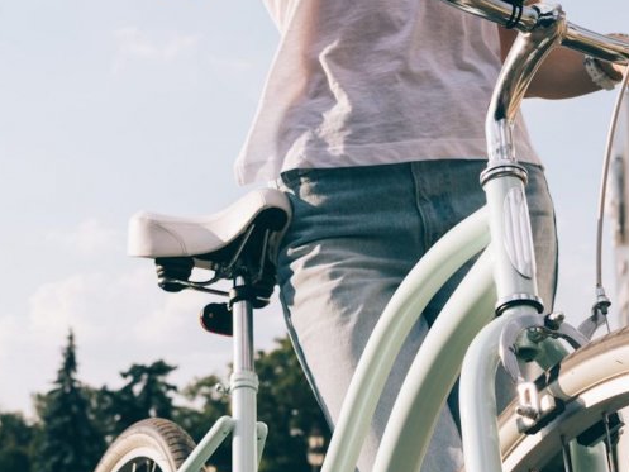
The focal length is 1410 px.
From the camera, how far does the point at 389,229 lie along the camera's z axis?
6.65ft

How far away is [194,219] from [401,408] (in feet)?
2.27

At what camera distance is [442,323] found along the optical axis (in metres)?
1.64

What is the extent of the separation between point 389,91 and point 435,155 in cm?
12

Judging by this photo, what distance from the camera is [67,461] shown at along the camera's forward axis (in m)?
42.8

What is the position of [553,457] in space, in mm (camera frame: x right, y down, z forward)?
(254, 235, 1509)

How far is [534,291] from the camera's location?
1.51 meters

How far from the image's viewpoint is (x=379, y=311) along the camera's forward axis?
1.99 meters

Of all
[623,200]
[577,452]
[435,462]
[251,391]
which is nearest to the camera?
[577,452]

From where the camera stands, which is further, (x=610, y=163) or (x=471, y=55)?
(x=471, y=55)

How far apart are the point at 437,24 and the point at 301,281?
0.43m

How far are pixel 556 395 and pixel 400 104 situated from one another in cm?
72

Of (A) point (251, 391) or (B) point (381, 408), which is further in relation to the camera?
(A) point (251, 391)

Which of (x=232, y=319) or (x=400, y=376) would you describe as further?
(x=232, y=319)

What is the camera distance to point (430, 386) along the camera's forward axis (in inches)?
64.9

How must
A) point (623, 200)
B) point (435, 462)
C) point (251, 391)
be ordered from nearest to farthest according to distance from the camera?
1. point (435, 462)
2. point (251, 391)
3. point (623, 200)

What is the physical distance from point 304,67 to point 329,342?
0.43 meters

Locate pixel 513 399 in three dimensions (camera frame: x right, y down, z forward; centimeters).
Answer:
(23, 19, 164)

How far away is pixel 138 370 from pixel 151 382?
21.9ft

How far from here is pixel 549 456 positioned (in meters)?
1.50

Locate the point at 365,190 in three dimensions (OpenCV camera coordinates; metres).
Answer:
(0.07, -0.07, 2.03)

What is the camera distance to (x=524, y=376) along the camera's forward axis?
1.50 m

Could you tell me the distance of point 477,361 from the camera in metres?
1.48
